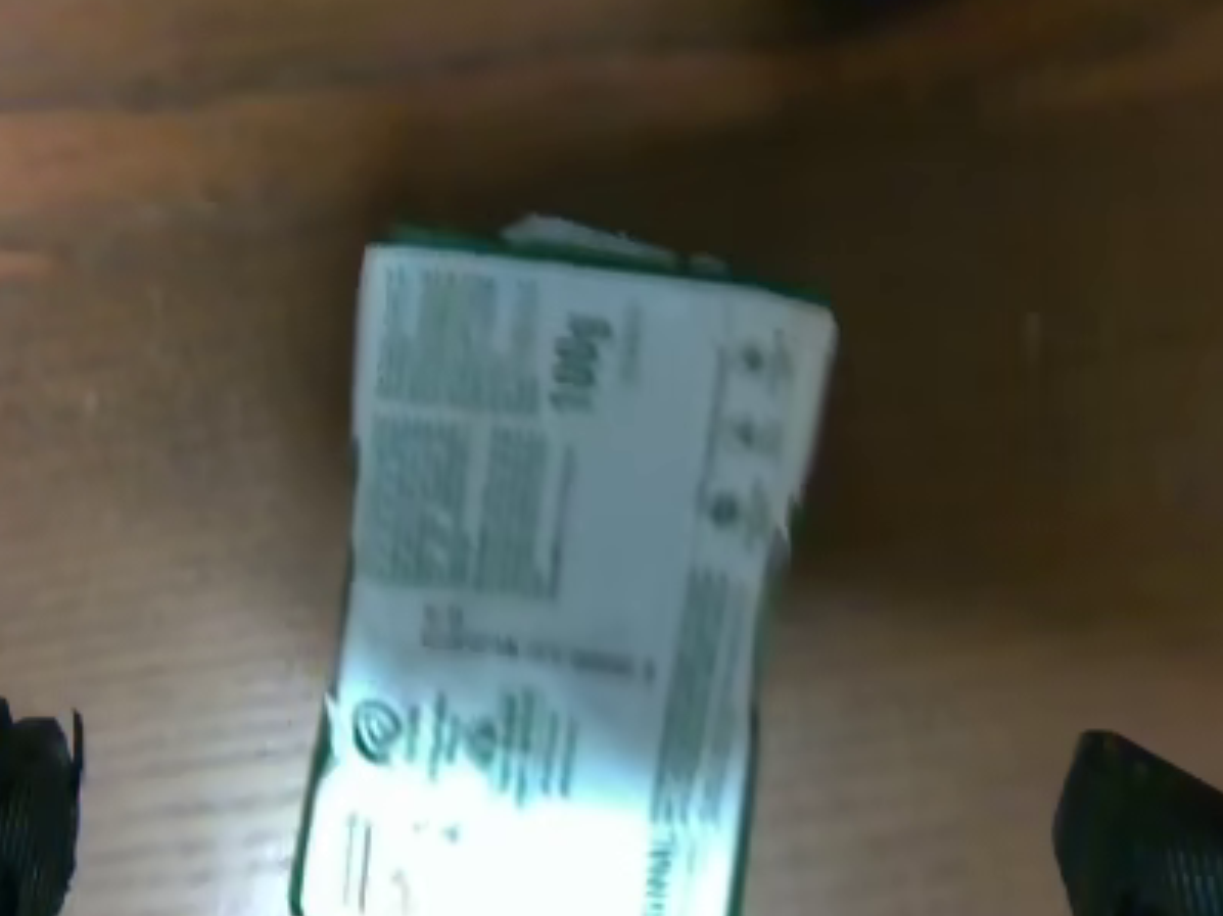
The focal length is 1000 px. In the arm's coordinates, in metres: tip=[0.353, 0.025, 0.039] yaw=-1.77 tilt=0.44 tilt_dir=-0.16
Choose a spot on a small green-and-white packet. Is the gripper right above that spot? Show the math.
Small green-and-white packet: at (559, 601)
Spot straight below the gripper: (566, 742)
Error right in the picture ≈ -0.001 m
Error up in the picture ≈ 0.016 m
Picture right, in the arm's axes = (cos(yaw), sin(yaw)) = (cos(-1.77), sin(-1.77)) = (-0.198, -0.980)
Picture up, in the arm's axes = (-sin(yaw), cos(yaw)) = (0.980, -0.198)
Move = error right · picture right + error up · picture up = -0.001 · (-0.198, -0.980) + 0.016 · (0.980, -0.198) = (0.016, -0.002) m
Target = tip + move = (0.353, 0.025) + (0.016, -0.002) = (0.369, 0.023) m
Distance to move = √(0.016² + (-0.002)²) = 0.016 m
Lined up (within 0.02 m)? 0.016 < 0.02, so yes
